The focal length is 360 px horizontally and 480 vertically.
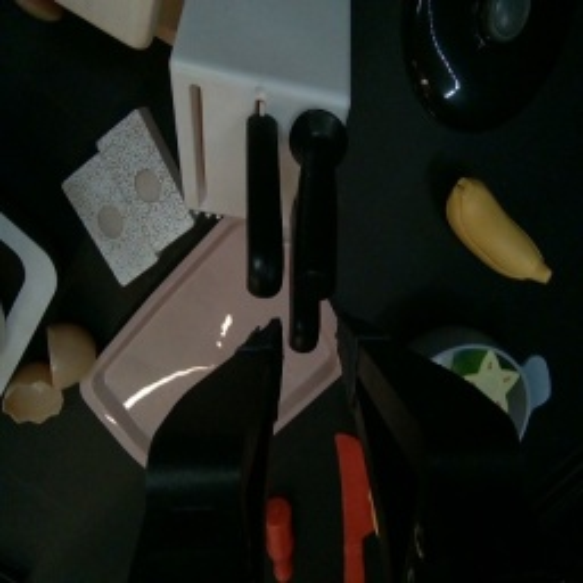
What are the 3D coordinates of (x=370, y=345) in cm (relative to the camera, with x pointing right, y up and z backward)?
(2.3, -1.3, -11.0)

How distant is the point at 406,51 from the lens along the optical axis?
0.841 feet

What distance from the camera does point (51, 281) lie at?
267mm

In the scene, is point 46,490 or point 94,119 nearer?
point 94,119

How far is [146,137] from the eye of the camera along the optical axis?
0.250m

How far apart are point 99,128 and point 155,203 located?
0.062m

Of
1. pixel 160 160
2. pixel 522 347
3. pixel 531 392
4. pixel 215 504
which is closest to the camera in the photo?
pixel 215 504

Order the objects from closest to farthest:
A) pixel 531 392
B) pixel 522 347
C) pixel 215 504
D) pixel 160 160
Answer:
pixel 215 504 → pixel 160 160 → pixel 531 392 → pixel 522 347

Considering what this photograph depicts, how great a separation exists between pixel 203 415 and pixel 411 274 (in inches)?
10.42

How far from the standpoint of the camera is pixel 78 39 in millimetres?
250

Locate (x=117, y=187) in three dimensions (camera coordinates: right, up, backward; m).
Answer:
(-0.128, 0.056, -0.259)

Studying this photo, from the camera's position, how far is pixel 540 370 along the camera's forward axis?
0.944 ft

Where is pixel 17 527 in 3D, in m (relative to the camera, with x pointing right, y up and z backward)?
(-0.306, -0.197, -0.393)

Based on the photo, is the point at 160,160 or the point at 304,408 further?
the point at 304,408

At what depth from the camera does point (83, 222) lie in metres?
0.266

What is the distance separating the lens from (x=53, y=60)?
0.253 metres

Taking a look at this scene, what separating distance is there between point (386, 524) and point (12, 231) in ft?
0.939

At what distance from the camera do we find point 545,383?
0.291 metres

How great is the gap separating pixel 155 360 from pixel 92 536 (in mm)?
201

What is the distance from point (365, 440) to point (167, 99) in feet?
0.774

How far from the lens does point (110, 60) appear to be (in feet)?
0.834

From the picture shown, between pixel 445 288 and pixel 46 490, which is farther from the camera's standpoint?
pixel 46 490

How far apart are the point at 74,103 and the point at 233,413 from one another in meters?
0.263
